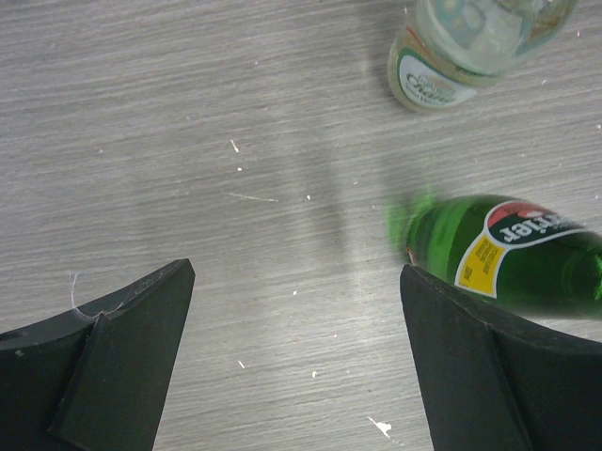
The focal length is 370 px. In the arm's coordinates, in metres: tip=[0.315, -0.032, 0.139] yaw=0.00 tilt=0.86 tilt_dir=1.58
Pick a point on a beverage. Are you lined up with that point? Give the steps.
Beverage: at (456, 47)
Where the gripper would land if lowered straight down: (299, 246)
Gap right in the picture ≈ 0.073 m
Gap up in the picture ≈ 0.100 m
Picture right, in the arm's axes = (cos(yaw), sin(yaw)) = (cos(0.00), sin(0.00)) = (1.000, 0.000)
Picture up, in the arm's axes = (-sin(yaw), cos(yaw)) = (0.000, 1.000)
Move = gap right * picture right + gap up * picture up = 0.073 * (1.000, 0.000) + 0.100 * (0.000, 1.000) = (0.073, 0.100) m
New position = tip + move = (0.315, -0.032) + (0.073, 0.100) = (0.388, 0.068) m
Length of the move = sqrt(0.073^2 + 0.100^2) = 0.124 m
Lined up (within 0.02 m)? 0.124 >= 0.02, so no
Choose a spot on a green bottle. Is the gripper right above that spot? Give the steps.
Green bottle: at (504, 249)
Where the gripper would land if lowered straight down: (299, 246)
Gap right in the picture ≈ 0.089 m
Gap up in the picture ≈ 0.008 m
Picture right, in the arm's axes = (cos(yaw), sin(yaw)) = (cos(0.00), sin(0.00)) = (1.000, 0.000)
Picture up, in the arm's axes = (-sin(yaw), cos(yaw)) = (0.000, 1.000)
Move = gap right * picture right + gap up * picture up = 0.089 * (1.000, 0.000) + 0.008 * (0.000, 1.000) = (0.089, 0.008) m
New position = tip + move = (0.315, -0.032) + (0.089, 0.008) = (0.404, -0.024) m
Length of the move = sqrt(0.089^2 + 0.008^2) = 0.089 m
Lined up (within 0.02 m)? 0.089 >= 0.02, so no
